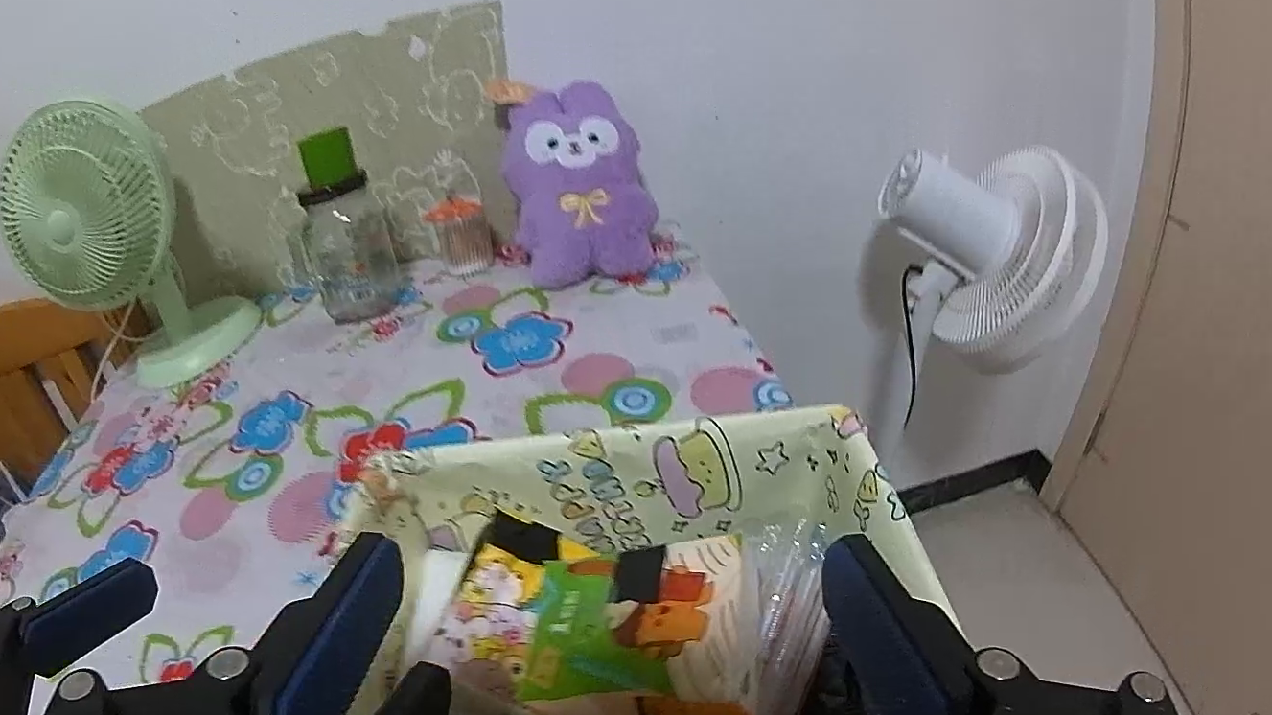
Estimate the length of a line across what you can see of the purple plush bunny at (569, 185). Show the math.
Physical size ≈ 12.2 cm
Edges: (517, 196), (638, 171)
Size in pixels = √((638 - 517)² + (196 - 171)²) = 124 px
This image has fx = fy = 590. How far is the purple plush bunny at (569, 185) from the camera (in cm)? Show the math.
Distance from the camera = focal length · physical size / size in pixels = 590 · 12.2 / 124 = 58.0 cm
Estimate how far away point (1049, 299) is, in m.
0.484
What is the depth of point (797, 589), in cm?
18.4
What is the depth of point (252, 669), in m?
0.065
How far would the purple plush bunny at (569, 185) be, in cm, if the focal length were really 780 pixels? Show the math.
Distance from the camera = focal length · physical size / size in pixels = 780 · 12.2 / 124 = 76.7 cm
